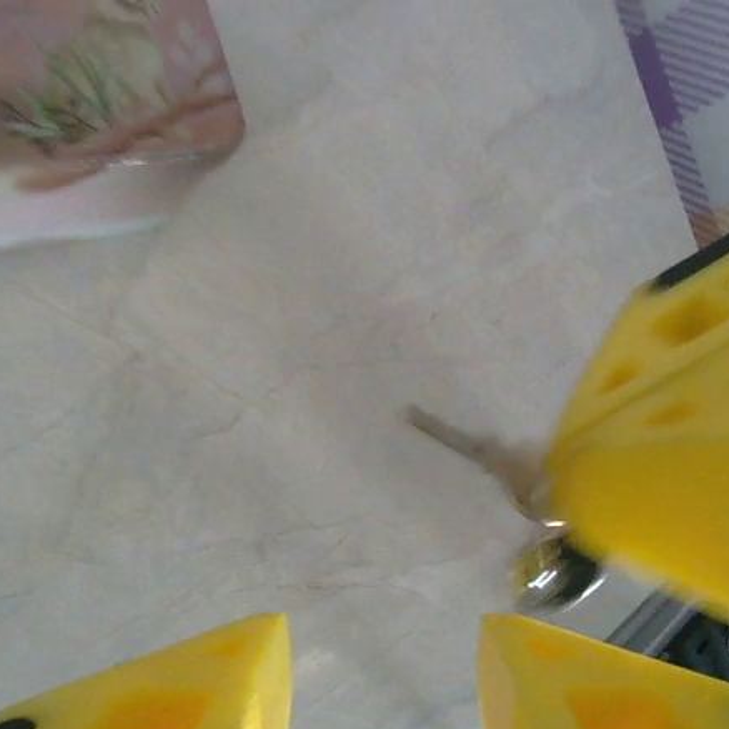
Moving left or right — which one takes the gripper toward the key located at x=460, y=440?
right
In this photo, which way must the key located at x=460, y=440 travel vertically to reach the pink picture-printed tin located at x=40, y=75: up or down?
up
Relative to the gripper, is the pink picture-printed tin located at x=40, y=75 positioned on the left or the right in this image?
left
What depth direction, closer to the camera or farther from it, takes the pink picture-printed tin located at x=40, y=75 to the key located at x=460, y=440?
farther
